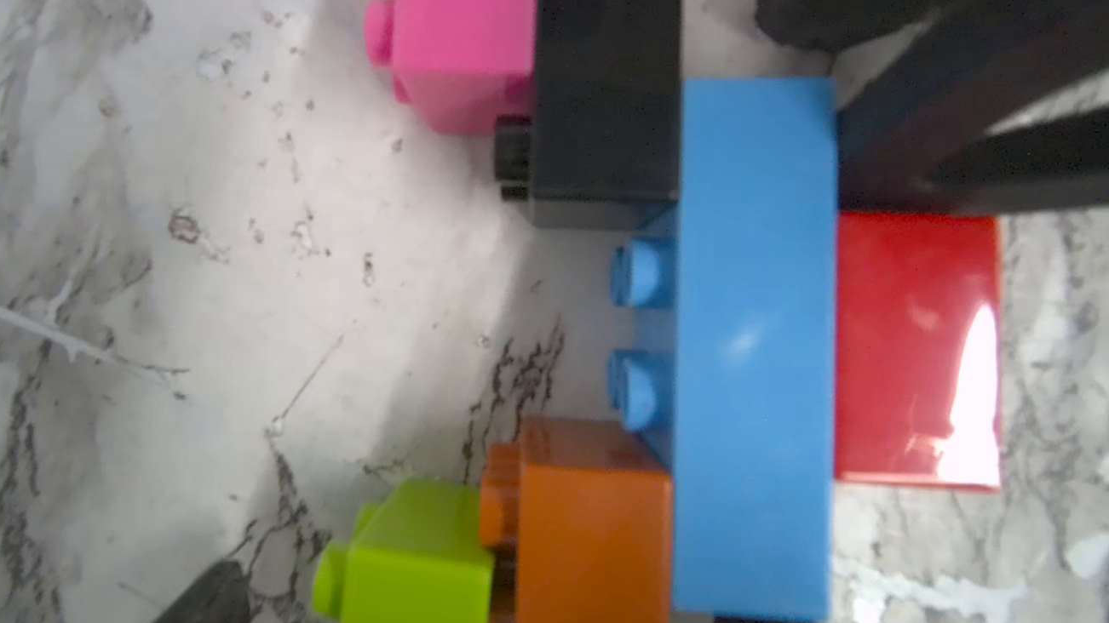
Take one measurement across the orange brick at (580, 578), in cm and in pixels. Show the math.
Actual span: about 1.9 cm
Opposite edges: (516, 578), (670, 580)
Apparent span = sqrt((670 - 516)^2 + (580 - 578)^2) = 154 px
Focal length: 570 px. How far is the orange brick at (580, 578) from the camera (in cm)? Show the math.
Distance from the camera = focal length * actual span / apparent span = 570 * 1.9 / 154 = 7.0 cm
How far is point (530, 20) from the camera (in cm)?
7.7
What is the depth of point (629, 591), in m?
0.071
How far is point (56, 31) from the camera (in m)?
0.118
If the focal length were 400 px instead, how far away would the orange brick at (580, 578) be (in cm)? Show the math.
Distance from the camera = focal length * actual span / apparent span = 400 * 1.9 / 154 = 4.9 cm
